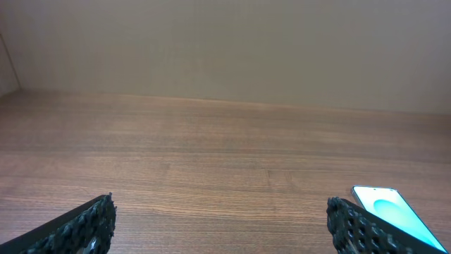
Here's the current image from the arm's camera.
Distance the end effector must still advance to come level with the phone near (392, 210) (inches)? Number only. 6.5
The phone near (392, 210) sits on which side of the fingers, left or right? right
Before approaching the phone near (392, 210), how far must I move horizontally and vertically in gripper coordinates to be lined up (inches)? 9.2 to the right, 6.8 down
